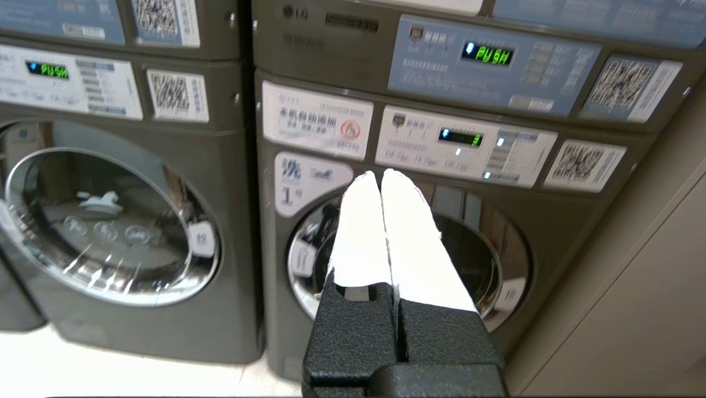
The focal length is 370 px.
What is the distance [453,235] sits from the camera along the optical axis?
776 millimetres

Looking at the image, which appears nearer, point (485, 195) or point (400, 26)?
point (400, 26)

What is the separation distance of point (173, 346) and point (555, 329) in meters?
1.100

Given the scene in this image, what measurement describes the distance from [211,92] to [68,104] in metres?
0.270

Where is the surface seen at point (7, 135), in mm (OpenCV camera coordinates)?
(-689, -127, 737)

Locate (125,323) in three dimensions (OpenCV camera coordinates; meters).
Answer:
(-0.675, 0.368, 1.104)

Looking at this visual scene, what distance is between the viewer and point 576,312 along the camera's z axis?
0.891m

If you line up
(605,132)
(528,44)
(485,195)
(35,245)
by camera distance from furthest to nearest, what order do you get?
(35,245), (485,195), (605,132), (528,44)

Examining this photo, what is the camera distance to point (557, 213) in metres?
0.709

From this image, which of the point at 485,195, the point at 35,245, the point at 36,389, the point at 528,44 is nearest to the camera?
the point at 528,44

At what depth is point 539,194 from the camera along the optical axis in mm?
681

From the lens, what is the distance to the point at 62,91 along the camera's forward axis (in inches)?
25.96

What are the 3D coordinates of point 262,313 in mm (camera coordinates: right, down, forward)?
(-272, 341, 1126)

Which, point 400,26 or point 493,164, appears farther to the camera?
point 493,164

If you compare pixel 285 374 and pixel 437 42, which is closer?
pixel 437 42

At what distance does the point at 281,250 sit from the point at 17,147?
576mm

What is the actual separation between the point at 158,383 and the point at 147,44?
3.393 feet

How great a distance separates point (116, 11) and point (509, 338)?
107.7cm

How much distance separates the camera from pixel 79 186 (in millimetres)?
817

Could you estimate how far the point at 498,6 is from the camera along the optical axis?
1.630 feet

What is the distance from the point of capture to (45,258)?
37.16 inches

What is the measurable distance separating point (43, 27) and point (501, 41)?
70.7 cm

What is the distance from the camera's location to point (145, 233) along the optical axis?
34.87 inches
